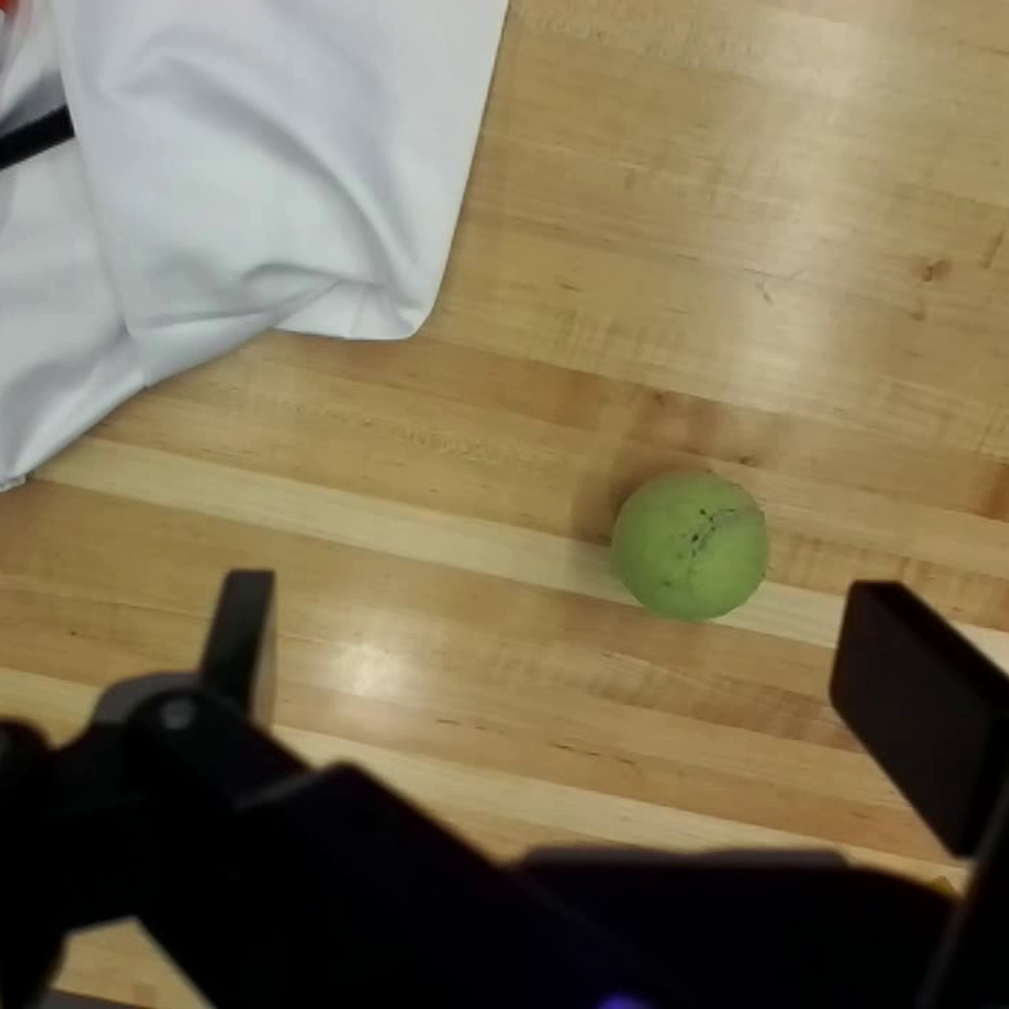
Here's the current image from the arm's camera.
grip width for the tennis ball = 6.3 cm.
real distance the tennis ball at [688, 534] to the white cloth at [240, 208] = 22.4 cm.
